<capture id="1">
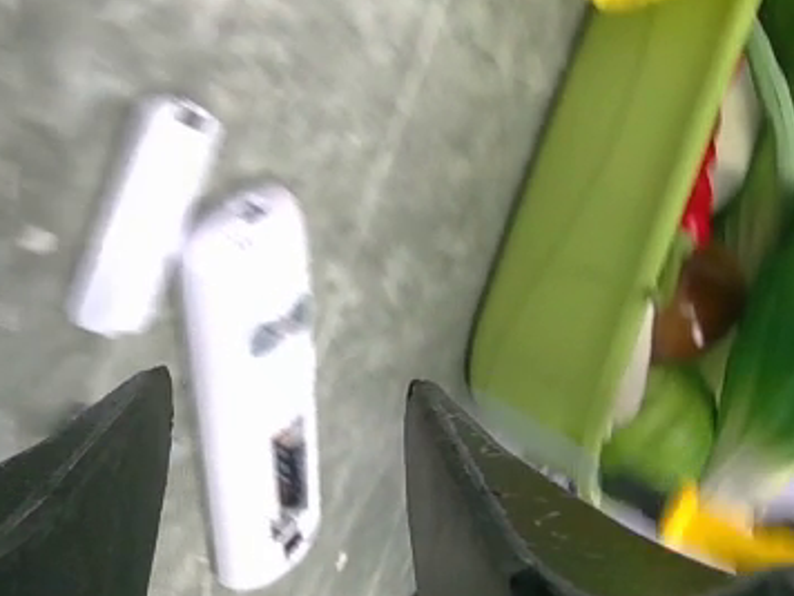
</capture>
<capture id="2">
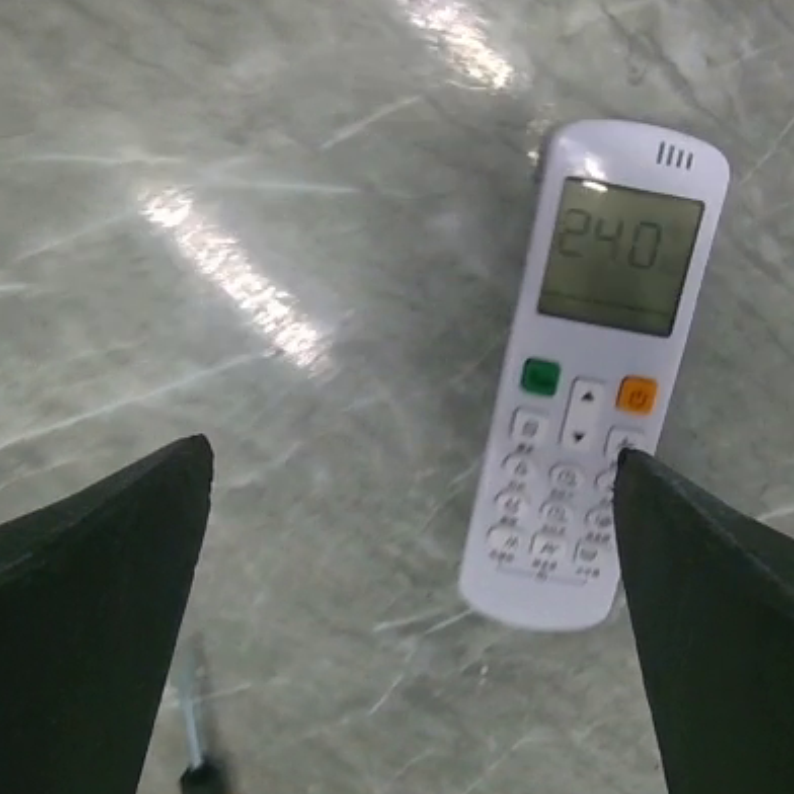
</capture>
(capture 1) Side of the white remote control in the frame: left.
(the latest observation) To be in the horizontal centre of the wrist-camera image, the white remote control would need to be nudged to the left.
